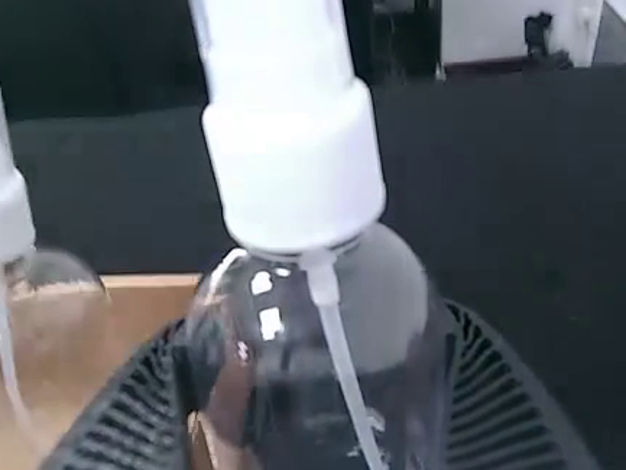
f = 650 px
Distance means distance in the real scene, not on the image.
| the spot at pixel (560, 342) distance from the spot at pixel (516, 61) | 65.7 inches. |
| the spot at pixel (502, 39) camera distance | 69.0 inches. |
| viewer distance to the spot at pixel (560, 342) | 9.4 inches. |
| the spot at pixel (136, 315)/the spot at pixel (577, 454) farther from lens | The spot at pixel (136, 315). |
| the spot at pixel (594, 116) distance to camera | 12.7 inches. |
